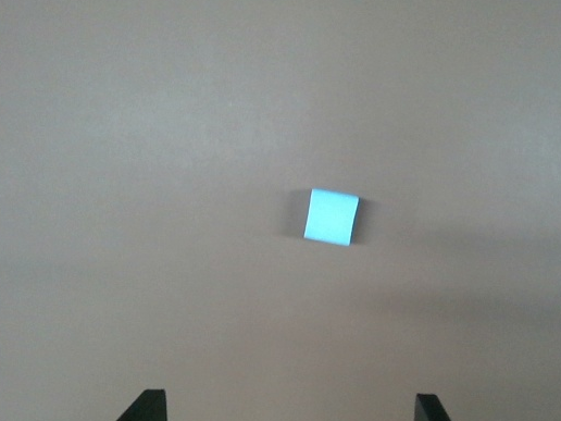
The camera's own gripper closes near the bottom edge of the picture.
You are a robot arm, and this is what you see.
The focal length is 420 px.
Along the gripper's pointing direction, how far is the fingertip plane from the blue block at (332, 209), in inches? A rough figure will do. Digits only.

14

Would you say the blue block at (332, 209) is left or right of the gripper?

right

